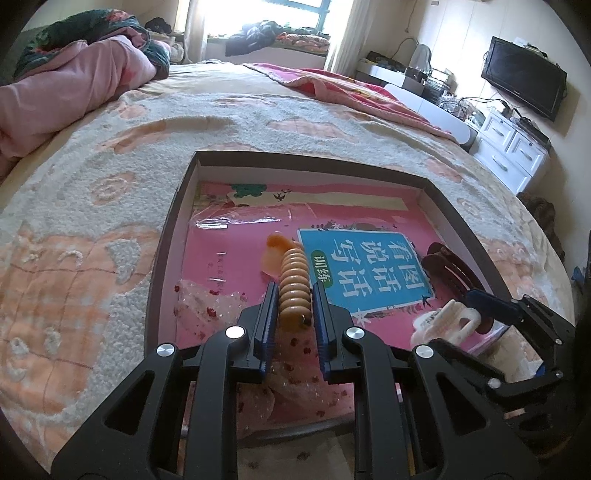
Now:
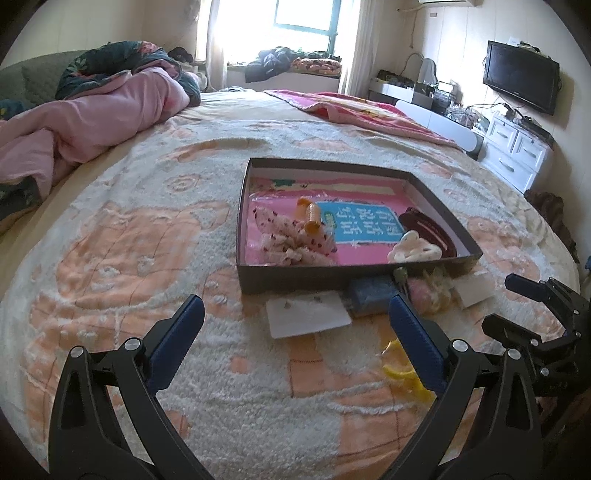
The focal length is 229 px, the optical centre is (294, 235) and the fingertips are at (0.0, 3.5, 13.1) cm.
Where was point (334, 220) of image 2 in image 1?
[328, 270]
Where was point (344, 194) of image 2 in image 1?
[340, 212]
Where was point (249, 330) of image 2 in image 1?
out of view
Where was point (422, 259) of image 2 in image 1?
[462, 342]
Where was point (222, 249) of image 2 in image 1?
[142, 331]
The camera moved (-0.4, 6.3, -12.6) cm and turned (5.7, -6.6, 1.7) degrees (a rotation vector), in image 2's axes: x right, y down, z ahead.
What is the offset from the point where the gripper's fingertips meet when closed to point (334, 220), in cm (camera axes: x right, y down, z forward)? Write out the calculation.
Same point in image 1: (328, 270)
Lens distortion: small
Corrected for the turn = (328, 270) rotated by (-5.7, 6.6, -1.7) degrees = (358, 293)
Shift in y = 293 − 220 = 73 px
Pixels from centre = 293 − 235 = 58 px
Depth = (focal length × move down − pixels from centre × move ahead) ÷ shift = (229 × 6.3 − 58 × (-12.6)) ÷ 73 = (1442.7 − (-730.8)) ÷ 73 = 2173.5 ÷ 73 = 29.8 cm
Right of the camera = (x − centre x) × depth ÷ focal length = (334 − 294) × 29.8 ÷ 229 = 5.2 cm
Down from the camera = (y − centre y) × depth ÷ focal length = (220 − 235) × 29.8 ÷ 229 = -2.0 cm
From the fingertips = (right, down, depth) − fingertips = (5.2, -2.0, 29.8) − (0.0, 3.5, 13.1) = (5.2, -5.5, 16.7) cm
Is that point where the fingertips would close? no
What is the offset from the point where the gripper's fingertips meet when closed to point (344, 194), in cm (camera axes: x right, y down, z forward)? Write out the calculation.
Same point in image 1: (340, 212)
Lens distortion: small
Corrected for the turn = (340, 212) rotated by (-5.7, 6.6, -1.7) degrees = (368, 233)
Shift in y = 233 − 194 = 39 px
Pixels from centre = 233 − 235 = -2 px
Depth = (focal length × move down − pixels from centre × move ahead) ÷ shift = (229 × 6.3 − (-2) × (-12.6)) ÷ 39 = (1442.7 − 25.2) ÷ 39 = 1417.5 ÷ 39 = 36.3 cm
Right of the camera ≈ 8.1 cm
Down from the camera ≈ -6.6 cm
From the fingertips = (right, down, depth) − fingertips = (8.1, -6.6, 36.3) − (0.0, 3.5, 13.1) = (8.1, -10.1, 23.2) cm
Is that point where the fingertips would close? no
